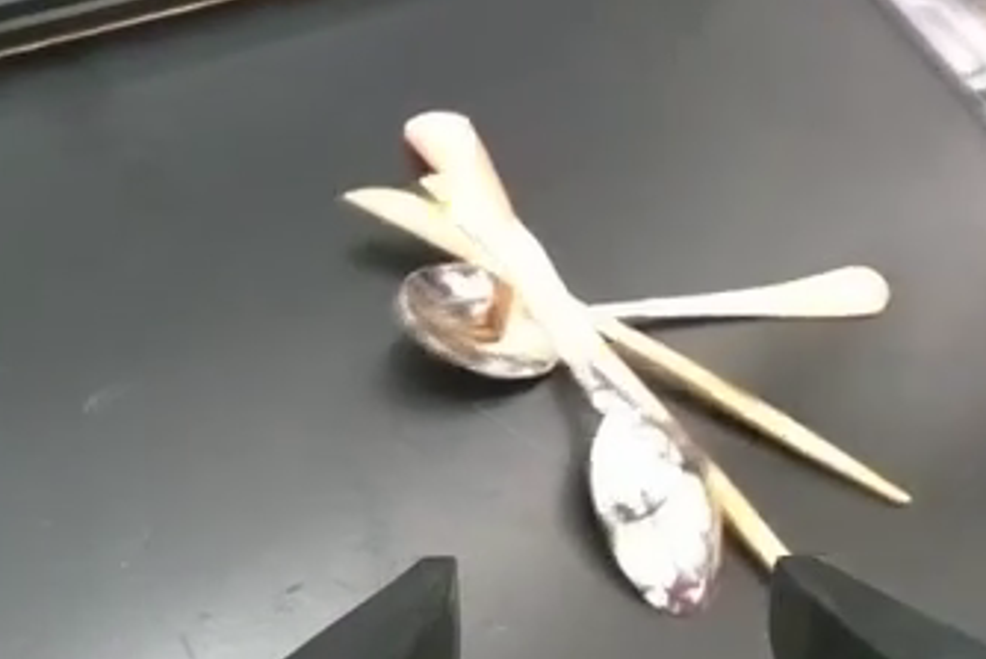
For alignment with the spoon at column 656, row 512, the direction of travel is right.
The estimated depth of the spoon at column 656, row 512 from the camera is 12 inches.
